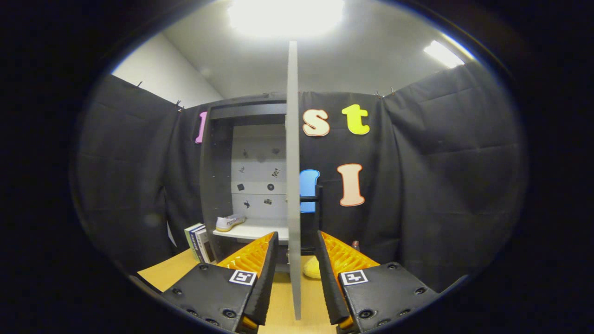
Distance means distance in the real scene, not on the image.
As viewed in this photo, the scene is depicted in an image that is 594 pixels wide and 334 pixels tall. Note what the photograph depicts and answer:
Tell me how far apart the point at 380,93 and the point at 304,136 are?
3.085 feet

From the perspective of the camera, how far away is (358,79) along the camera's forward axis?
1.12 metres

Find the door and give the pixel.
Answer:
(292, 176)

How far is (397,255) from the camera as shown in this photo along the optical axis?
724mm

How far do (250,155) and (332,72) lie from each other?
3.926 feet

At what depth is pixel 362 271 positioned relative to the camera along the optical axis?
0.07m

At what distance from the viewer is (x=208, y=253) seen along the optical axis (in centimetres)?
59.3

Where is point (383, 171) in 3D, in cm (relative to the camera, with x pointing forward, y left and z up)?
(93.6, -56.1, 1.0)

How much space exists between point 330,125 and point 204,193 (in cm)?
95.1

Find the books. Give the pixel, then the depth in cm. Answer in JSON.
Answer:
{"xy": [198, 240], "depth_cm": 56.5}

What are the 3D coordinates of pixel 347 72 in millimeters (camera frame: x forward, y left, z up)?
(1102, -446, 1117)

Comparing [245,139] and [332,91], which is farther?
[332,91]

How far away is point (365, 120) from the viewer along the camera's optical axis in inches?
41.57

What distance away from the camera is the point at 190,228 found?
0.61 m

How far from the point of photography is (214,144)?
598mm

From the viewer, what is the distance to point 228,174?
28.09 inches

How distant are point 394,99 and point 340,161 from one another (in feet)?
2.52

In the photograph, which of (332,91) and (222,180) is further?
(332,91)

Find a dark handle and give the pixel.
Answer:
[312, 198]

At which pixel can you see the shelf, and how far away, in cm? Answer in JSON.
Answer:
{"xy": [250, 229], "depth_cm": 58.8}

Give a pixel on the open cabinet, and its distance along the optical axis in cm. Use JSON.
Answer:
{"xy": [222, 162], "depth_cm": 67.3}
